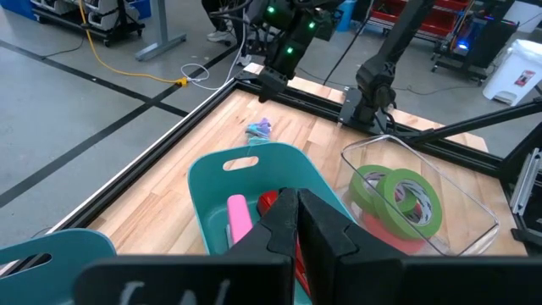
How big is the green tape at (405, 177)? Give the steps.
Real size ~ 12.0 cm
Opposite edges: (386, 174), (429, 236)
Size in pixels = sqrt((429 - 386)**2 + (236 - 174)**2) = 75 px
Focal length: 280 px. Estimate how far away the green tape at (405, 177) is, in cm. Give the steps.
Distance from the camera = focal length * real size / size in pixels = 280 * 12.0 / 75 = 44.8 cm
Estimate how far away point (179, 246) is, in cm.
42.2
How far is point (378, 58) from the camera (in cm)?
63.7
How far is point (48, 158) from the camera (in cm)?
154.9
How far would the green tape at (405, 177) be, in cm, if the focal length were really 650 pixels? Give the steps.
Distance from the camera = focal length * real size / size in pixels = 650 * 12.0 / 75 = 104.0 cm
